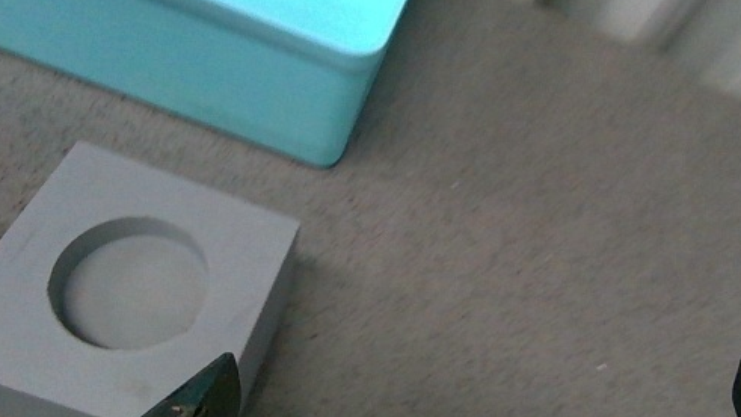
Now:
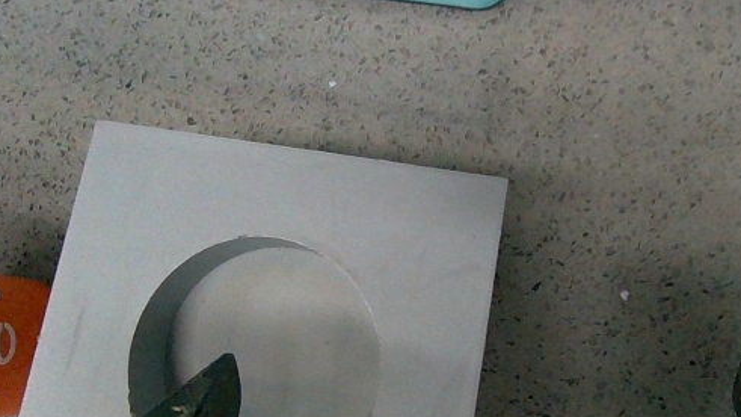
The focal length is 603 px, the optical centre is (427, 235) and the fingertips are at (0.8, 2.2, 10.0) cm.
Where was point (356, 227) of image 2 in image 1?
[213, 226]
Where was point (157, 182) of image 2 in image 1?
[104, 179]
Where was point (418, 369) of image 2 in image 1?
[229, 299]
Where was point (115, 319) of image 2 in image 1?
[55, 239]
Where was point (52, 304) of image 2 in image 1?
[14, 225]
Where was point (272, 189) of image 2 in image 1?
[171, 198]
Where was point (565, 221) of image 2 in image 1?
[341, 299]
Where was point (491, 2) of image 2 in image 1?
[324, 163]
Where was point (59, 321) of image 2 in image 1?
[16, 233]
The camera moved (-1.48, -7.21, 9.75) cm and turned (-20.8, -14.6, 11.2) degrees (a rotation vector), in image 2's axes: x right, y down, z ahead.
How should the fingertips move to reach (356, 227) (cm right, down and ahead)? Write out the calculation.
Same point in image 1: (213, 226)
Lens distortion: small
With the camera's turn undone = (213, 226) rotated by (20.8, 14.6, -11.2) degrees = (348, 32)
Parallax in y = 32 - 227 = -195 px
Pixels from centre = 32 - 235 = -203 px
Depth = (focal length × move down - pixels from centre × move ahead) / parallax = (603 × (-7.21) - (-203) × 9.75) / (-195) = (-4347.63 - (-1979.25)) / (-195) = -2368.38 / (-195) = 12.1 cm
Right of the camera = (x - centre x) × depth / focal length = (356 - 427) × 12.1 / 603 = -1.4 cm
Down from the camera = (y - centre y) × depth / focal length = (227 - 235) × 12.1 / 603 = -0.2 cm
Offset = (right, down, depth) - fingertips = (-1.4, -0.2, 12.1) - (0.8, 2.2, 10.0) = (-2.2, -2.4, 2.1) cm
Would closing now pinch that exact spot? no
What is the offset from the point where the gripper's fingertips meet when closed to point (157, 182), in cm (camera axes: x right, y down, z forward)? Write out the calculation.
Same point in image 1: (104, 179)
Lens distortion: small
With the camera's turn undone = (104, 179) rotated by (20.8, 14.6, -11.2) degrees = (238, 10)
Parallax in y = 10 - 182 = -172 px
Pixels from centre = 10 - 235 = -225 px
Depth = (focal length × move down - pixels from centre × move ahead) / parallax = (603 × (-7.21) - (-225) × 9.75) / (-172) = (-4347.63 - (-2193.75)) / (-172) = -2153.88 / (-172) = 12.5 cm
Right of the camera = (x - centre x) × depth / focal length = (157 - 427) × 12.5 / 603 = -5.6 cm
Down from the camera = (y - centre y) × depth / focal length = (182 - 235) × 12.5 / 603 = -1.1 cm
Offset = (right, down, depth) - fingertips = (-5.6, -1.1, 12.5) - (0.8, 2.2, 10.0) = (-6.4, -3.3, 2.5) cm
Would closing now pinch that exact spot? no
